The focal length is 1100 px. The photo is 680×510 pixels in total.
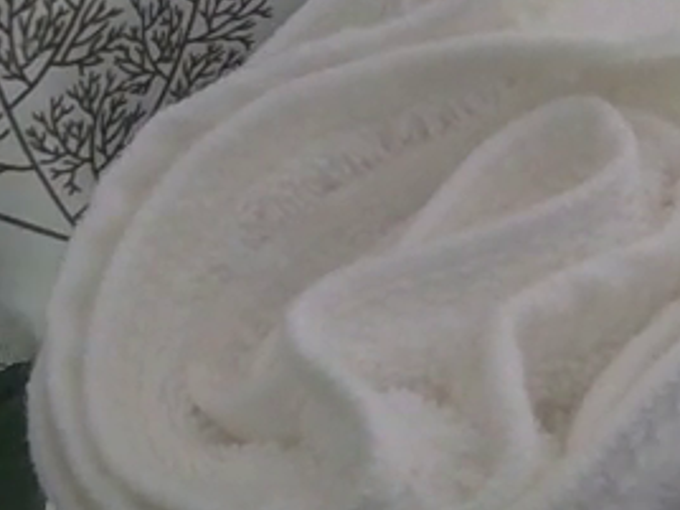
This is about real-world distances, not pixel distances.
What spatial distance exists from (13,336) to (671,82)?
0.293 feet

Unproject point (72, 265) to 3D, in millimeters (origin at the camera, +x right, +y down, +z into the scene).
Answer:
(-27, 1, 112)

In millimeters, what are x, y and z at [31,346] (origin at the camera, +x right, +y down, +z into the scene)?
(-41, 12, 148)

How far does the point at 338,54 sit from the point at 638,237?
0.037m

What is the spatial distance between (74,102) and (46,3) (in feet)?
0.043

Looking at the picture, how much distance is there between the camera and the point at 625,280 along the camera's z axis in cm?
10.0

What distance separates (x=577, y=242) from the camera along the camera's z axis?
10.2cm

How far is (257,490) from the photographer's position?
0.313ft

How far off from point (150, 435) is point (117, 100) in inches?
1.89

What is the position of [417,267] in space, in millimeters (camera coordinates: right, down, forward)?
(7, 1, 102)

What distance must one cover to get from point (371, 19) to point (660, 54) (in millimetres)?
35

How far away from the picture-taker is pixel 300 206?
0.362 ft

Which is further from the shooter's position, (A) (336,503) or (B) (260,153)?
(B) (260,153)

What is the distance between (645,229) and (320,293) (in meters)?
0.031

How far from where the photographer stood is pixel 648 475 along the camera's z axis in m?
0.097

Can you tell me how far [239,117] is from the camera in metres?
0.113

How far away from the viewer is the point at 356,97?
112 mm

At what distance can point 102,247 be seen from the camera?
0.112 m

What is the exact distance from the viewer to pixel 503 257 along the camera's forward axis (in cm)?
10.1
